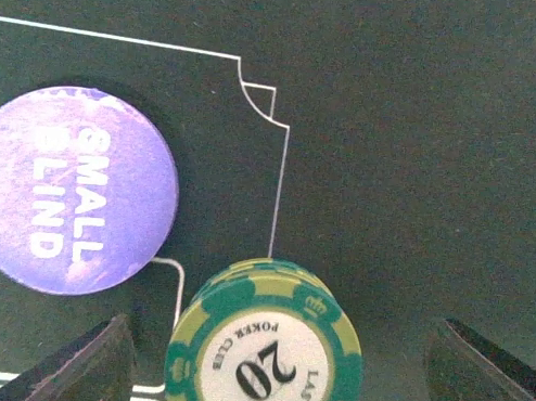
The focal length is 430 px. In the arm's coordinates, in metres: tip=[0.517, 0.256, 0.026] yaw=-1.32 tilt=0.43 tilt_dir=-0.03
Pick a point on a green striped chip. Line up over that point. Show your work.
Green striped chip: at (264, 371)
Where the gripper would land: (280, 340)
Error right in the image ≈ -0.005 m
Error up in the image ≈ -0.002 m
Image right, in the arm's axes = (cos(yaw), sin(yaw)) = (cos(-1.32), sin(-1.32)) = (0.248, -0.969)
Image up, in the arm's axes = (-sin(yaw), cos(yaw)) = (0.969, 0.248)
Move = error right × image right + error up × image up = -0.005 × (0.248, -0.969) + (-0.002) × (0.969, 0.248) = (-0.003, 0.004) m
Target = tip + move = (0.517, 0.256) + (-0.003, 0.004) = (0.514, 0.260) m
Length of the move = √((-0.003)² + 0.004²) = 0.005 m
Lined up before the move (within 0.02 m)? 0.005 < 0.02, so yes
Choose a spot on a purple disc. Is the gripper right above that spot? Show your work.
Purple disc: at (68, 183)
Where the gripper would land: (280, 340)
Error right in the image ≈ -0.046 m
Error up in the image ≈ 0.035 m
Image right, in the arm's axes = (cos(yaw), sin(yaw)) = (cos(-1.32), sin(-1.32)) = (0.248, -0.969)
Image up, in the arm's axes = (-sin(yaw), cos(yaw)) = (0.969, 0.248)
Move = error right × image right + error up × image up = -0.046 × (0.248, -0.969) + 0.035 × (0.969, 0.248) = (0.023, 0.053) m
Target = tip + move = (0.517, 0.256) + (0.023, 0.053) = (0.540, 0.309) m
Length of the move = √(0.023² + 0.053²) = 0.058 m
Lined up (within 0.02 m)? 0.058 ≥ 0.02, so no
